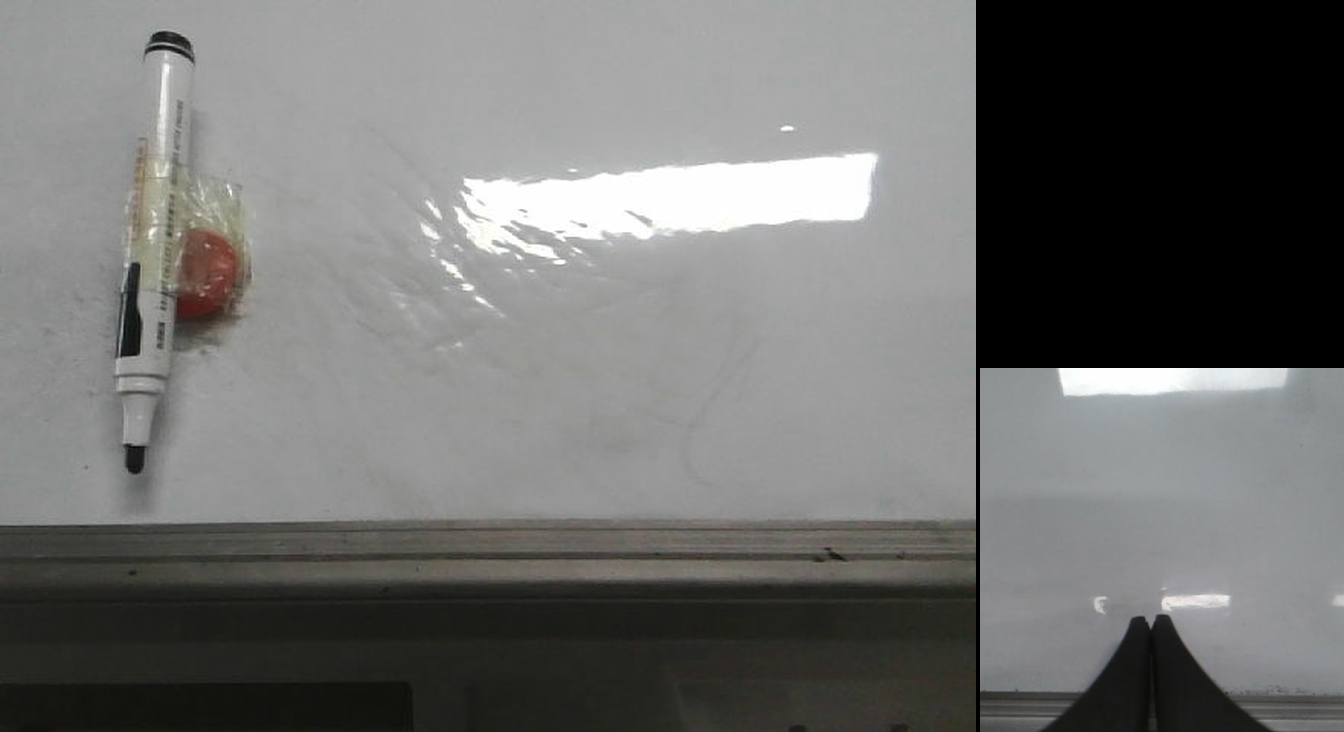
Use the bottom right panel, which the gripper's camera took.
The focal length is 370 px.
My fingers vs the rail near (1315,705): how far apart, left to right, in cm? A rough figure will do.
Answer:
right by 6 cm
